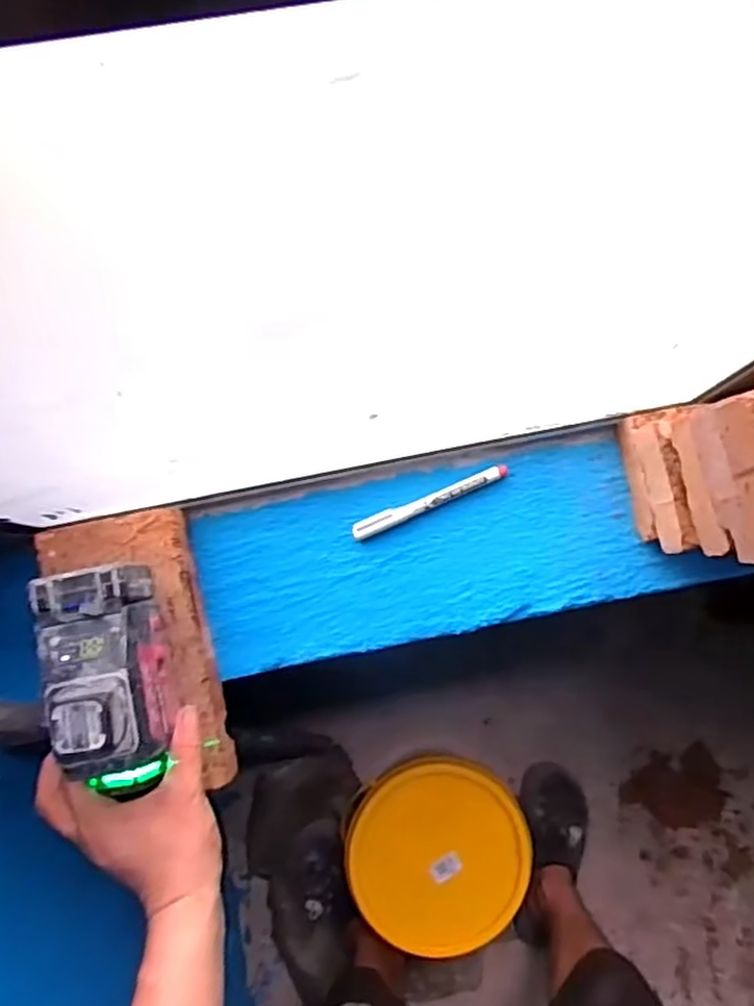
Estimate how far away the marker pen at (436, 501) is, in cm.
64.3
